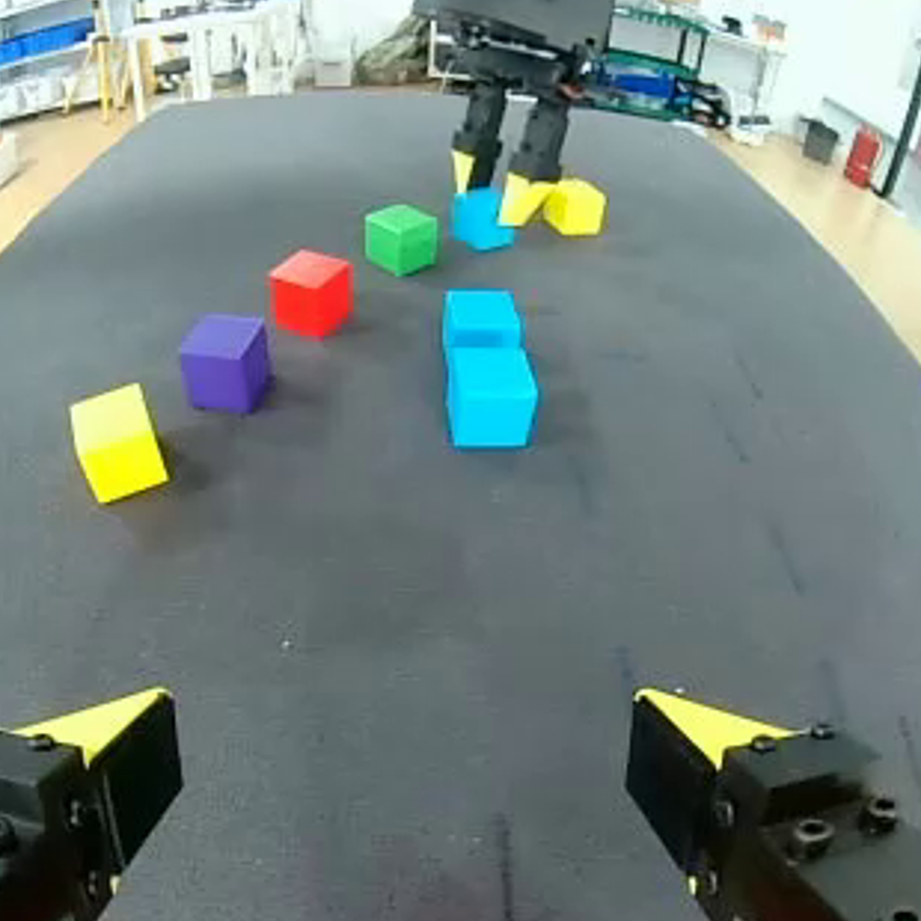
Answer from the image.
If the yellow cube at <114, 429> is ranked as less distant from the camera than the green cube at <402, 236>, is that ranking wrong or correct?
correct
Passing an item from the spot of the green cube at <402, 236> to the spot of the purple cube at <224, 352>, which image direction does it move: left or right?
left
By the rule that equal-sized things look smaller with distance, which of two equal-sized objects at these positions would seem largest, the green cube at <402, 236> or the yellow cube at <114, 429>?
the yellow cube
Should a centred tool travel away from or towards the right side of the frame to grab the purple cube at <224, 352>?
away from
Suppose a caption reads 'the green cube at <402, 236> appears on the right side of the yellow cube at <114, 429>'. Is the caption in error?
no
